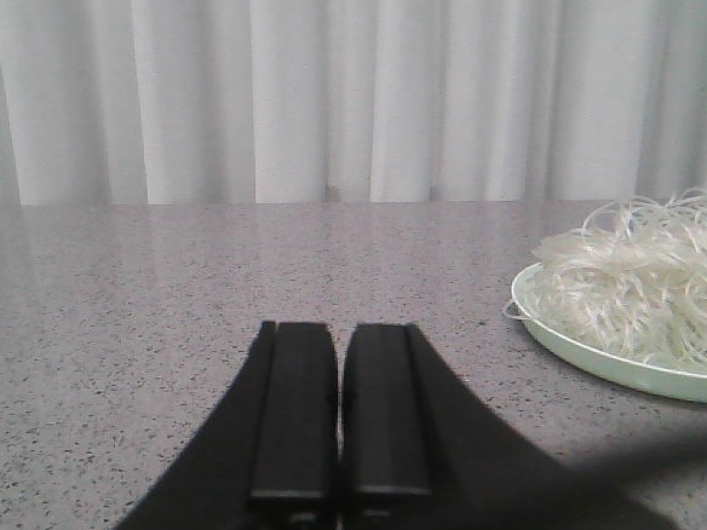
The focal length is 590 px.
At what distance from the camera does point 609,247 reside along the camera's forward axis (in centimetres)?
37.0

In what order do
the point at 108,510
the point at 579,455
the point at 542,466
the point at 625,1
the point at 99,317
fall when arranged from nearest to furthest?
1. the point at 542,466
2. the point at 108,510
3. the point at 579,455
4. the point at 99,317
5. the point at 625,1

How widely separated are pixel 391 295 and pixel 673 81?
50.6 centimetres

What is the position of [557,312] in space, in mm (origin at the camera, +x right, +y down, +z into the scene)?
(123, 29, 366)

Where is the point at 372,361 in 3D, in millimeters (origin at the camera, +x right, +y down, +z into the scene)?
(3, 16, 103)

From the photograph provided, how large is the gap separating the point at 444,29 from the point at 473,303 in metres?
0.398

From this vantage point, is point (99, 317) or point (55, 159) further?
point (55, 159)

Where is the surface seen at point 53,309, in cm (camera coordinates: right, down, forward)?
(-21.5, 3.1, 42.8)

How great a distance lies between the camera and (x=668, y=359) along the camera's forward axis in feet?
1.091

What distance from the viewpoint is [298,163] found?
0.720 m

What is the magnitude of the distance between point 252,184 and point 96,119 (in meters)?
0.204

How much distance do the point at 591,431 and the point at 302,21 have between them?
1.775 ft

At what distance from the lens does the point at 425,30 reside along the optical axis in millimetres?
666

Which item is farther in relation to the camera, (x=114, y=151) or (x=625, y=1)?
(x=114, y=151)

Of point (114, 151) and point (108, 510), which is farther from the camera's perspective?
point (114, 151)

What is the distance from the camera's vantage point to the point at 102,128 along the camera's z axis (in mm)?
717

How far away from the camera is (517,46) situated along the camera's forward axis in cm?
65.7

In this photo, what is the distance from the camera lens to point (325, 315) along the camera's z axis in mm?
413

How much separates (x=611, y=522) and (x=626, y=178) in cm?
73.6

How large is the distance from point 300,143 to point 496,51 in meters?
0.251

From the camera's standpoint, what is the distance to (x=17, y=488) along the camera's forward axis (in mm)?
255

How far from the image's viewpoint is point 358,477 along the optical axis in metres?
0.077

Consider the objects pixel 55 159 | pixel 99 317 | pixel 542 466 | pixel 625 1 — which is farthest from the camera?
pixel 55 159
